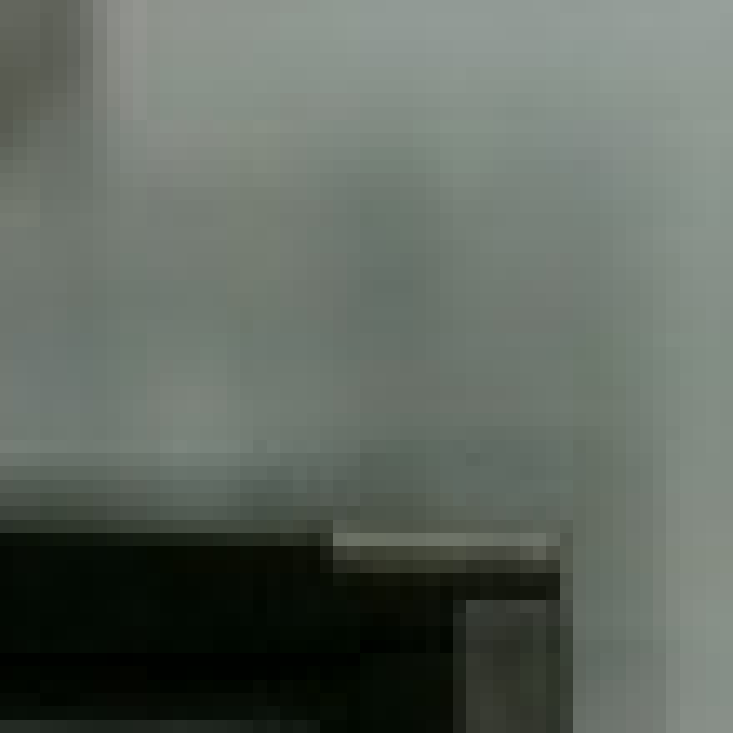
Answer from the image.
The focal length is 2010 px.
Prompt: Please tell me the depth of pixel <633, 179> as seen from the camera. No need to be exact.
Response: About 271 mm.

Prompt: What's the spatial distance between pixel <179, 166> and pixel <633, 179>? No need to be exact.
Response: About 61 mm.

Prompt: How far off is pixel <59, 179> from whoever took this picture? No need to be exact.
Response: About 282 mm.

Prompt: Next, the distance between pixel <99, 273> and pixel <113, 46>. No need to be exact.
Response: About 30 mm.

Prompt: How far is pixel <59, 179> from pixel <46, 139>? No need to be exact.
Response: About 5 mm.

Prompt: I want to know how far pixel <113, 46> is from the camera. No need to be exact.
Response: About 279 mm.

